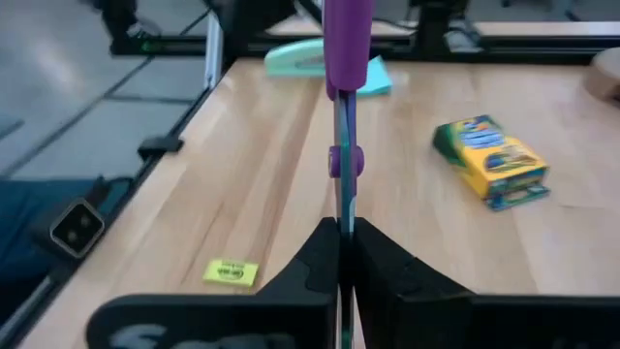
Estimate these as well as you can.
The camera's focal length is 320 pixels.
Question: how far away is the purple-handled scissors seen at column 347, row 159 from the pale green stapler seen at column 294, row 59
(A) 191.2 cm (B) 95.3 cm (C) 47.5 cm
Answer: C

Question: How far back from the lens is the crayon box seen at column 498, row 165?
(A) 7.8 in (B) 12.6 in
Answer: B

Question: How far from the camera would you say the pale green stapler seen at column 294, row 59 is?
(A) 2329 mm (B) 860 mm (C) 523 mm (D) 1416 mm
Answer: C

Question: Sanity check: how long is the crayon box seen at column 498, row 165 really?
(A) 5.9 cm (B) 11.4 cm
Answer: B

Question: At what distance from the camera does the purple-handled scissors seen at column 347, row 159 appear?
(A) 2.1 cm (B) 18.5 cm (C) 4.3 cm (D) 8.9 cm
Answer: D

